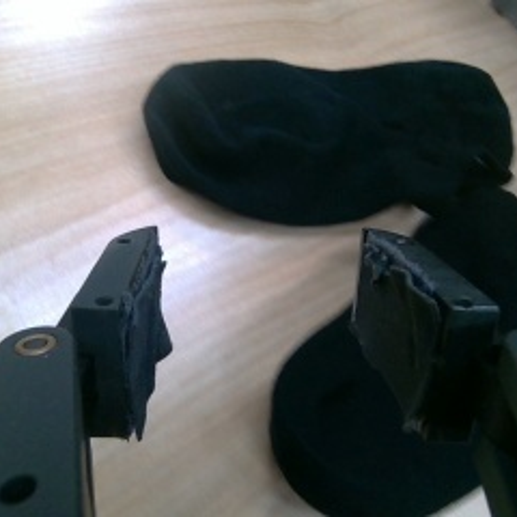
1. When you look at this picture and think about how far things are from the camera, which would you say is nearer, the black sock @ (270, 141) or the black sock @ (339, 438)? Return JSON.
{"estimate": "black sock @ (339, 438)"}
